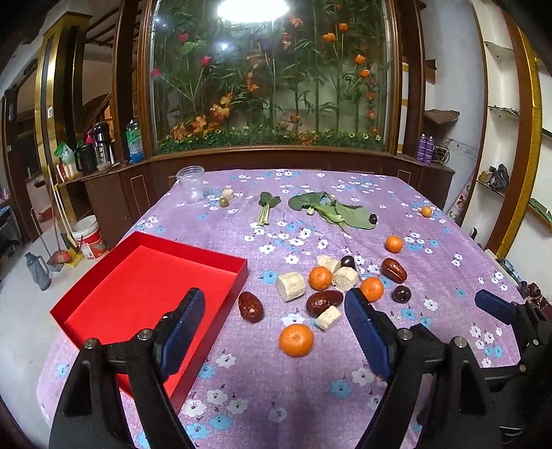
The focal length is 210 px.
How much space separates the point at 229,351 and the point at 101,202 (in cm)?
168.7

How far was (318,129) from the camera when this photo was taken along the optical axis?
4.399ft

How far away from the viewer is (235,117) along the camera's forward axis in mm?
1252

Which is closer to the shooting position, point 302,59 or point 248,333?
point 248,333

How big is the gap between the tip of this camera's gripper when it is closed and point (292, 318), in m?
0.143

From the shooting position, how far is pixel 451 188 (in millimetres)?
1308

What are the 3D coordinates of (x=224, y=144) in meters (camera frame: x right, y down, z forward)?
(-0.346, -0.597, 1.329)

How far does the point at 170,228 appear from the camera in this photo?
0.434 m

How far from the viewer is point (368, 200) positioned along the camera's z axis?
1.847ft

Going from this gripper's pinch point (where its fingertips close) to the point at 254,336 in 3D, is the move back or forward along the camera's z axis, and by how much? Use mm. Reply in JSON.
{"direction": "forward", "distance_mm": 98}

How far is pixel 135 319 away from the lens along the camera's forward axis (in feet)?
0.728

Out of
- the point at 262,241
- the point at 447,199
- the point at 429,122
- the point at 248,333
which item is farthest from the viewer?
the point at 447,199

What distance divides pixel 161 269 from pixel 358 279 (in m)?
0.314

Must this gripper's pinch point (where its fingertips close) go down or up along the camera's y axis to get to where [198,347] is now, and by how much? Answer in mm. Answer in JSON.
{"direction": "down", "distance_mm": 79}

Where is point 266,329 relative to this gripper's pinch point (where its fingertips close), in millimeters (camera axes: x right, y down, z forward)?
(-11, 82, 106)

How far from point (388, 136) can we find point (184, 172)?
4.830 feet

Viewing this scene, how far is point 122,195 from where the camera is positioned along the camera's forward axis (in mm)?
1225

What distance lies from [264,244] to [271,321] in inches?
6.33

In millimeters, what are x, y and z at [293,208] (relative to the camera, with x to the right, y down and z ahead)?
(43, -57, 504)

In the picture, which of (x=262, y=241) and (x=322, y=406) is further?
(x=262, y=241)

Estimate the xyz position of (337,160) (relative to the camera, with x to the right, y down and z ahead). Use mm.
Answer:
(433, -501, 1363)

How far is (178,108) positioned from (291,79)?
0.797m

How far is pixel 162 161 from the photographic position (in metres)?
1.286

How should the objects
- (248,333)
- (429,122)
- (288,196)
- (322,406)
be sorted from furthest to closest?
(429,122), (288,196), (248,333), (322,406)

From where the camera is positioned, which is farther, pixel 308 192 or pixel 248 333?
pixel 308 192

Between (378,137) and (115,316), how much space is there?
5.606 ft

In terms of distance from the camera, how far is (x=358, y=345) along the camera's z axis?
8.32 inches
